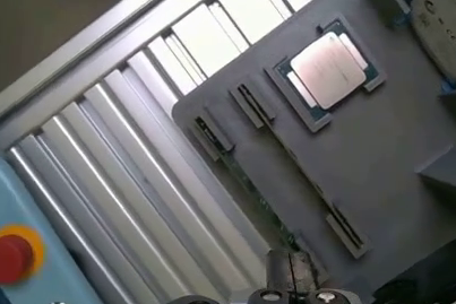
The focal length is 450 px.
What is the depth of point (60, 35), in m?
1.180
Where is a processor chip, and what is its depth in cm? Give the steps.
Pixel: (327, 70)
Opposite edges: (299, 92), (356, 50)
Size in pixels = sqrt((356 - 299)^2 + (92 - 50)^2) = 71 px
Physical size ≈ 4.9 cm
Depth = focal length * physical size / size in pixels = 450 * 4.9 / 71 = 31.1 cm
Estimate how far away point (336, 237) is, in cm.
32.0
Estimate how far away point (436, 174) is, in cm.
29.6
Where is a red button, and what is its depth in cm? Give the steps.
Pixel: (6, 257)
Opposite edges: (6, 235), (6, 284)
Size in pixels = 284 - 235 = 49 px
Physical size ≈ 3.0 cm
Depth = focal length * physical size / size in pixels = 450 * 3.0 / 49 = 27.6 cm
